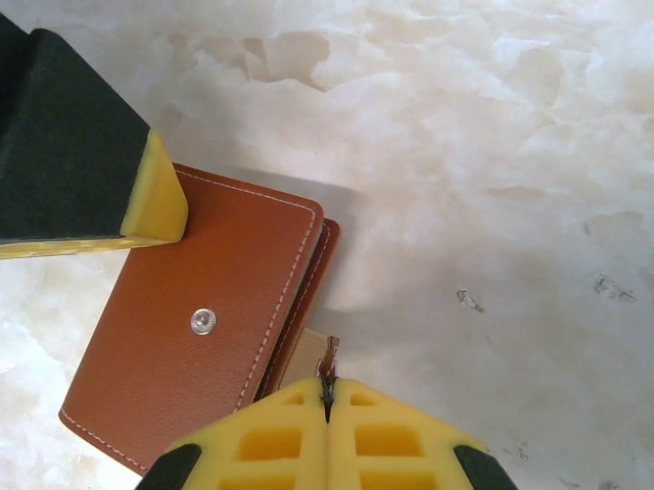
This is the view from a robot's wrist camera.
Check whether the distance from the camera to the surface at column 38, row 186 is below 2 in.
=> No.
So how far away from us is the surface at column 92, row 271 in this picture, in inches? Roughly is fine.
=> 7 in.
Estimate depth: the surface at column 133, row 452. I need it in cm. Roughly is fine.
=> 13 cm.
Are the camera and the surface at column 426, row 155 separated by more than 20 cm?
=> No.
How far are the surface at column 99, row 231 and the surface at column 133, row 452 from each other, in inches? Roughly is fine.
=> 3 in.
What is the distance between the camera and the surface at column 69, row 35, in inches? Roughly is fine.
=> 8 in.
